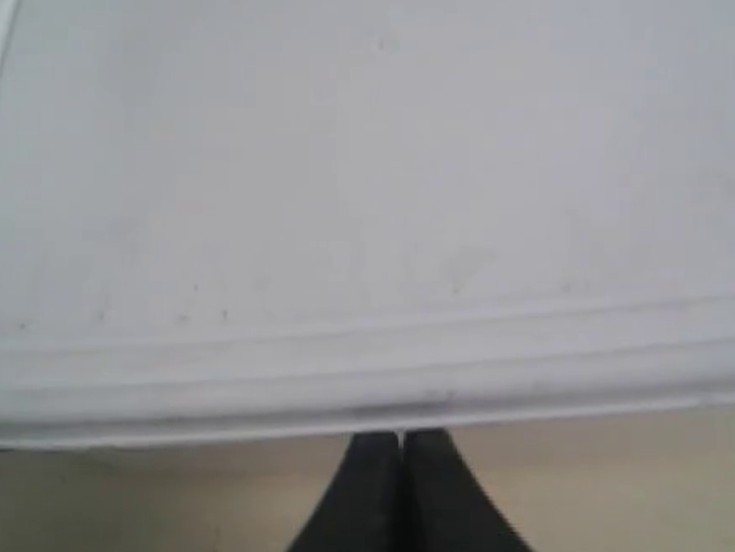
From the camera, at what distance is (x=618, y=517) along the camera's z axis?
171 mm

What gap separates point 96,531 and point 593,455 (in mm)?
117

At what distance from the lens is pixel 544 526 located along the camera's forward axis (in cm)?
17.4

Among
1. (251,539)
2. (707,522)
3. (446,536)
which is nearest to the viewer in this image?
(446,536)

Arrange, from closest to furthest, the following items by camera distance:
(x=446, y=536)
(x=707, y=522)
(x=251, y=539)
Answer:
(x=446, y=536) → (x=707, y=522) → (x=251, y=539)

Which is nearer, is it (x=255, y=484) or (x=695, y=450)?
(x=695, y=450)

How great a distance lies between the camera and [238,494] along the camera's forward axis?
195mm

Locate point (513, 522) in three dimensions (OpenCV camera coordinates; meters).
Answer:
(0.031, 0.053, 0.176)

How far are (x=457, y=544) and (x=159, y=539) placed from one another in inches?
5.09

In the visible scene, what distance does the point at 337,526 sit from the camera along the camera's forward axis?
90 mm

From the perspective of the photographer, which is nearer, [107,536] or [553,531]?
[553,531]

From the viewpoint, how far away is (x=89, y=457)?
209mm

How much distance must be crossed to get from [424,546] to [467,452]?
0.102m

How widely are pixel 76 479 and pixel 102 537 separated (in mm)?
17

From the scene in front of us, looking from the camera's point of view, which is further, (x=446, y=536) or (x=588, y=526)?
(x=588, y=526)

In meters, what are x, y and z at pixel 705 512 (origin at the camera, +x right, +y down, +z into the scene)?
(0.068, 0.048, 0.167)

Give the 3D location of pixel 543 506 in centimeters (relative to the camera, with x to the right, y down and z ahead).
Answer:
(3.7, 4.9, 17.6)

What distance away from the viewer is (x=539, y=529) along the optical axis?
174 mm

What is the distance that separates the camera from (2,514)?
0.684 ft

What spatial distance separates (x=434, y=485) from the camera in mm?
97

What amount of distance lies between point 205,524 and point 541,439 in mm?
80

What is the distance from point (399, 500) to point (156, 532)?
116 mm

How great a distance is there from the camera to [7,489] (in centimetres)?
21.1
